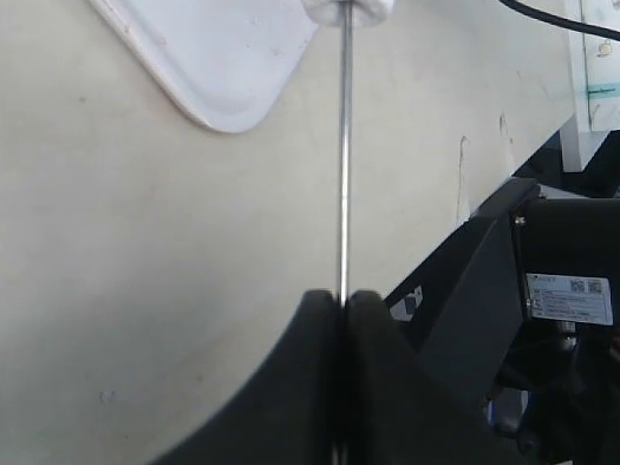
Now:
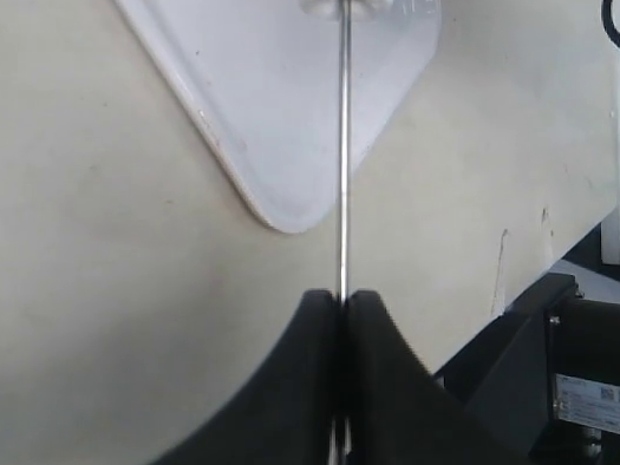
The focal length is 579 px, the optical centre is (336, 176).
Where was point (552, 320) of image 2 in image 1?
[517, 221]
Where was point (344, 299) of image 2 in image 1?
on the gripper
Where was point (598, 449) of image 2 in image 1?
[573, 341]
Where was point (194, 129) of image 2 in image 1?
[98, 17]
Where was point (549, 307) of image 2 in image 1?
[514, 209]
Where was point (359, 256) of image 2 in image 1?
[311, 162]
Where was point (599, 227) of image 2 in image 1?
[557, 135]
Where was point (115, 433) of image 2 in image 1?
[51, 349]
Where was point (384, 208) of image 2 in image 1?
[333, 112]
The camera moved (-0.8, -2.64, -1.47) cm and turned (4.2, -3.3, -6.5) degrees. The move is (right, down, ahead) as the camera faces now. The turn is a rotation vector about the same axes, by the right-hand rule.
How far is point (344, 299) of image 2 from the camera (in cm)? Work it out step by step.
Same point in image 1: it moves with the camera, so can't triangulate
Depth by eye ~ 11.0 cm
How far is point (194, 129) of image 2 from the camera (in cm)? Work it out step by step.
Same point in image 1: (98, 17)
Lens distortion: small
Corrected for the turn = (98, 17) rotated by (-4.2, 3.3, 6.5) degrees = (156, 42)
Disparity in y = 42 - 129 = -87 px
Pixels from centre = 42 - 176 = -134 px
Depth = (focal length * move down - pixels from centre * move ahead) / disparity = (579 * (-2.64) - (-134) * (-1.47)) / (-87) = (-1528.56 - 196.98) / (-87) = -1725.54 / (-87) = 19.8 cm
